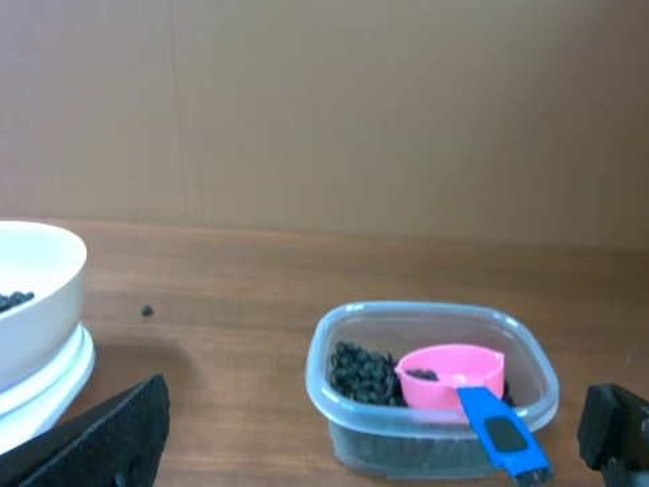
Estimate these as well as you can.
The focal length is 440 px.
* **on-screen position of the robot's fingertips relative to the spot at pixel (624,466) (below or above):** above
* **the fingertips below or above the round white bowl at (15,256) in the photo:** below
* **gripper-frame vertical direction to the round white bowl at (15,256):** down
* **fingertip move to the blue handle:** right: 2.4 in, then down: 3.9 in, then forward: 2.8 in
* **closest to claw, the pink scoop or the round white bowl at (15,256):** the pink scoop
